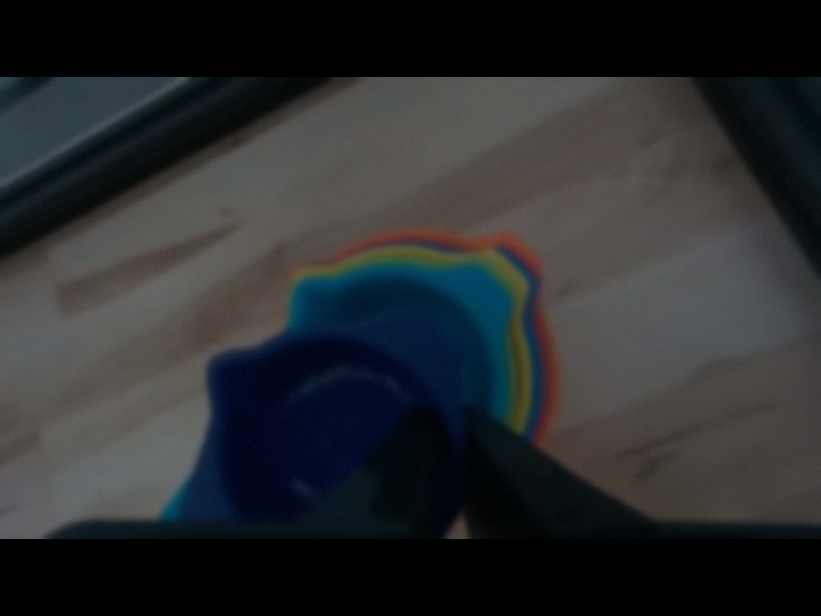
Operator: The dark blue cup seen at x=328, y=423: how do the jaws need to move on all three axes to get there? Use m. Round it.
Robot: 0.03 meters left, 0.00 meters up and 0.00 meters forward.
